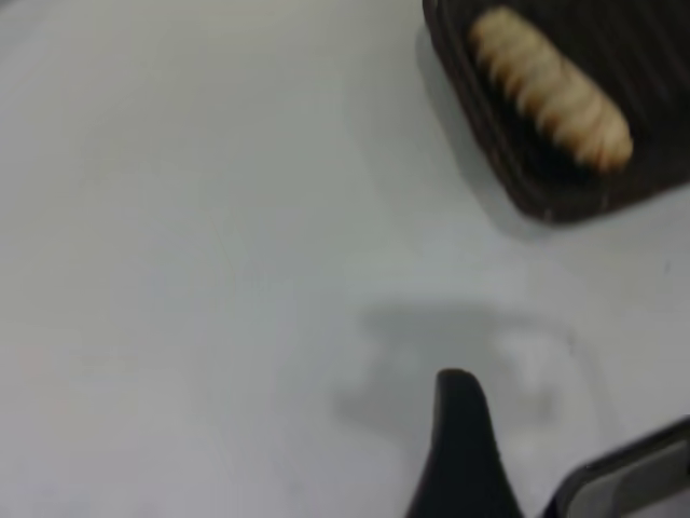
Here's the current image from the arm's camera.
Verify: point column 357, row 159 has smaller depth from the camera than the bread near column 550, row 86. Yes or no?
No
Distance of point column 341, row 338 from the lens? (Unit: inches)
Maybe 20.7in.
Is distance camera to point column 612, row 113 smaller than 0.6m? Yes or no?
Yes
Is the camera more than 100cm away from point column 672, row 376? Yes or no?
No
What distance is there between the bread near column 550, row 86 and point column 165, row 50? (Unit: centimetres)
Roughly 31.9cm.
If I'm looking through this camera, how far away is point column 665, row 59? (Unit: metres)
Roughly 0.492m from the viewpoint.
